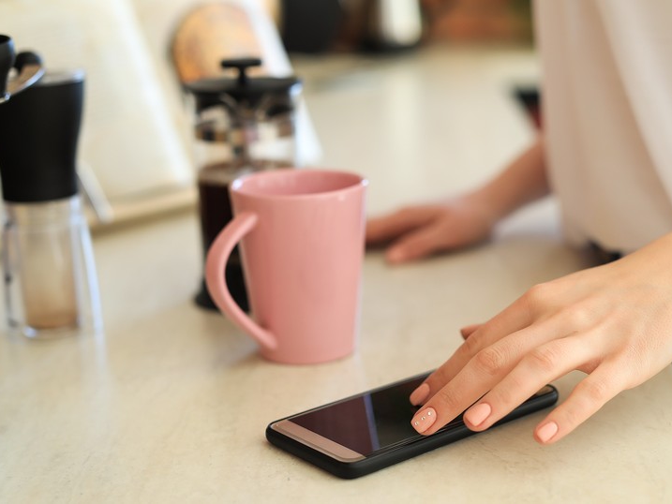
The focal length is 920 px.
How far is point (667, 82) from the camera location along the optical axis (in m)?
0.74

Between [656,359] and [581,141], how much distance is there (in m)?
0.35

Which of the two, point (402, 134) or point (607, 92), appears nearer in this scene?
point (607, 92)

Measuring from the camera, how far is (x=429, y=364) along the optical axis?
67cm

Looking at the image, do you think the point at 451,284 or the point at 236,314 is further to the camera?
the point at 451,284

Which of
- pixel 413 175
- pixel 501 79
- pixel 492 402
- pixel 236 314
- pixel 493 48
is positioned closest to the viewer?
pixel 492 402

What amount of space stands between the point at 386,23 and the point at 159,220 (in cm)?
135

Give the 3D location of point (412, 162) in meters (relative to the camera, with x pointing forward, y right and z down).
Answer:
(1.33, 0.11, -0.13)

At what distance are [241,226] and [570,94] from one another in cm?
40

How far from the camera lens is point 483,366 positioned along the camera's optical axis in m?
0.54

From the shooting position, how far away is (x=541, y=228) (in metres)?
1.01

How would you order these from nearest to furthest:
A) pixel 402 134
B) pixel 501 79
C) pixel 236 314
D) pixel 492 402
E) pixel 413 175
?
pixel 492 402 < pixel 236 314 < pixel 413 175 < pixel 402 134 < pixel 501 79

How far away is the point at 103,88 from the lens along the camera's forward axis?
100 centimetres

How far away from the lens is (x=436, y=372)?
0.58 m

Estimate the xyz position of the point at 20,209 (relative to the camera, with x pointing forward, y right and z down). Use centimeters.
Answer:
(72, -24, -3)

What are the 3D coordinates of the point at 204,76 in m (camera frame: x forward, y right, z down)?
(1.08, -0.15, -0.20)

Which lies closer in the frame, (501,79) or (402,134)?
(402,134)

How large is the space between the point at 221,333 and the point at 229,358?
5 cm

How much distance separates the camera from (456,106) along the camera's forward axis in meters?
1.75

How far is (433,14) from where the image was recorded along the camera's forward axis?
2664mm

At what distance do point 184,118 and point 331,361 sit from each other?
52cm

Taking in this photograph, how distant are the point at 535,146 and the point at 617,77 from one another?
218 millimetres

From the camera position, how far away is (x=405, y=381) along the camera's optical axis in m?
0.61
